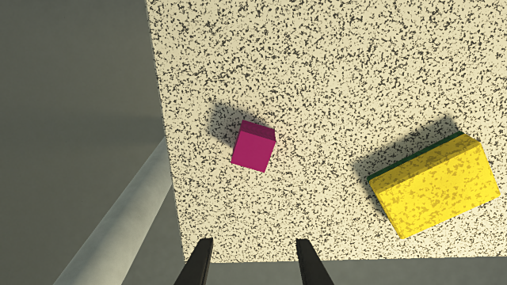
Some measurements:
<question>Is the sponge at (435,184) less than 300 mm from where the fingers end?</question>
<answer>yes</answer>
<question>How far must you still advance to be level with the cube at (253,146)? (Unit: mm) Roughly is fine.</question>
<answer>109</answer>
<question>What's the along-axis gap between the gripper tips and the surface at (504,4)? (Unit: mm) Roughly is fine.</question>
<answer>130</answer>
